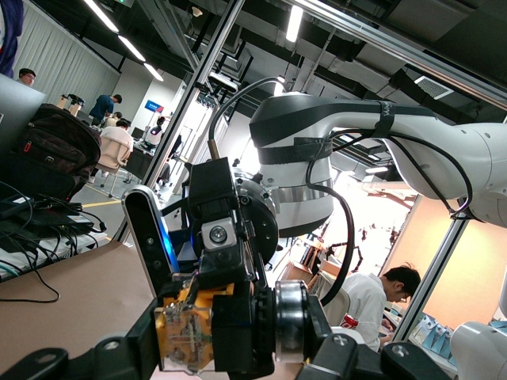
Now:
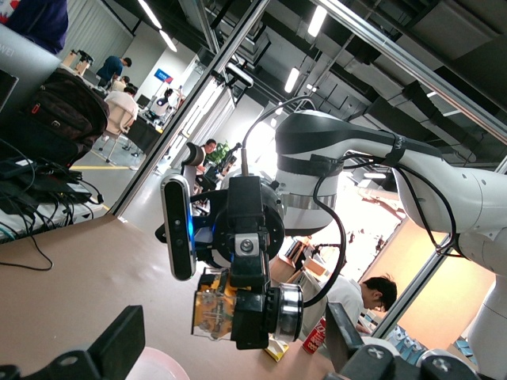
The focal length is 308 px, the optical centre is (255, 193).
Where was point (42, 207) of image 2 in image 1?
[44, 241]
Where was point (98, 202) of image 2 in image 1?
[101, 230]
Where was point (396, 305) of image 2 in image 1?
[418, 293]
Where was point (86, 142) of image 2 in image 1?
[82, 174]
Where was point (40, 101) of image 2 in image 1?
[30, 139]
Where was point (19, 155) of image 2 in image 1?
[16, 193]
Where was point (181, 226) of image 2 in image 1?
moved
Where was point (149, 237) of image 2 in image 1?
hidden
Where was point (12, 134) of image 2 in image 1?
[7, 175]
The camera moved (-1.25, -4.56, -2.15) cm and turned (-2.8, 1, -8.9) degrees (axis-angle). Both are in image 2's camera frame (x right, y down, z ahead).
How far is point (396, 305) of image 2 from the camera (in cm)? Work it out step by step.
Same point in image 1: (418, 293)
Lens distortion: small
With the camera's turn undone = (418, 293) rotated by (2.8, -1, 8.9) degrees = (393, 299)
Disparity in y = 299 − 305 = -6 px, too small to triangulate
Depth by eye ≈ 129.1 cm
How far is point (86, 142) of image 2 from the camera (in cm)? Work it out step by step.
Same point in image 1: (82, 174)
Lens distortion: small
With the camera's turn undone = (82, 174) rotated by (2.8, -1, 8.9) degrees = (80, 131)
Disparity in y = 131 − 142 = -11 px
Pixels from centre = 131 − 193 = -62 px
Depth = (focal length × move down − pixels from centre × move ahead) / disparity = (308 × (-4.56) − (-62) × (-2.15)) / (-11) = (-1404.48 − 133.3) / (-11) = -1537.78 / (-11) = 139.8 cm
